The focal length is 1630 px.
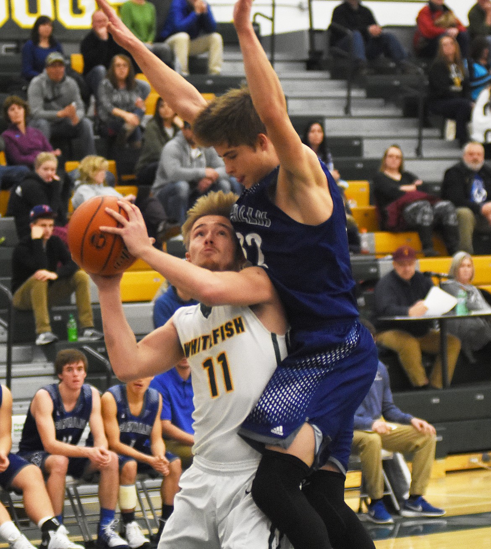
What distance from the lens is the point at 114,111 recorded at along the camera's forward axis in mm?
15717

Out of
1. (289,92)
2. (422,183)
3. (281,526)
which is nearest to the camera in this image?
(281,526)

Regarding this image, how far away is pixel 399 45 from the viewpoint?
2177cm

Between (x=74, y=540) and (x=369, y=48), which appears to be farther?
(x=369, y=48)

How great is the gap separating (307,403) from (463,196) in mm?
12152

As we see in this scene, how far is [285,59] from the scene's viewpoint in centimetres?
2176

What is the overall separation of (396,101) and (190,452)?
11800mm

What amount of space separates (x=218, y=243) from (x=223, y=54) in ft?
54.4

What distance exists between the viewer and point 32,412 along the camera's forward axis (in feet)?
31.2

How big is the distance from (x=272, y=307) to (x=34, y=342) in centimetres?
796

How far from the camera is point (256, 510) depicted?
14.2 feet

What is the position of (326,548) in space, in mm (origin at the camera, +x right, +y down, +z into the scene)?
(210, 708, 4210)

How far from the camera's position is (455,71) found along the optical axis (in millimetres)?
19592

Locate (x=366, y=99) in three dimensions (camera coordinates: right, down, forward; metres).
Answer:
(1.57, -2.26, 21.06)

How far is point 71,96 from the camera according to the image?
1573cm

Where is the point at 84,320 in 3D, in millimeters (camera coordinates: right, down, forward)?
(-1212, 346, 12255)

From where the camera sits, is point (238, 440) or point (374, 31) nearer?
point (238, 440)

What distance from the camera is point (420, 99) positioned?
63.0ft

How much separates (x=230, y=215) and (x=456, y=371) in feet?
31.6

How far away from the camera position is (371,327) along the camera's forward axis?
1142 centimetres

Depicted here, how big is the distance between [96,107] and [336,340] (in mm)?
11925

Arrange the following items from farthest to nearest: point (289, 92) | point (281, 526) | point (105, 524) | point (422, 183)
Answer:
point (289, 92), point (422, 183), point (105, 524), point (281, 526)

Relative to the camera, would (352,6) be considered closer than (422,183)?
No
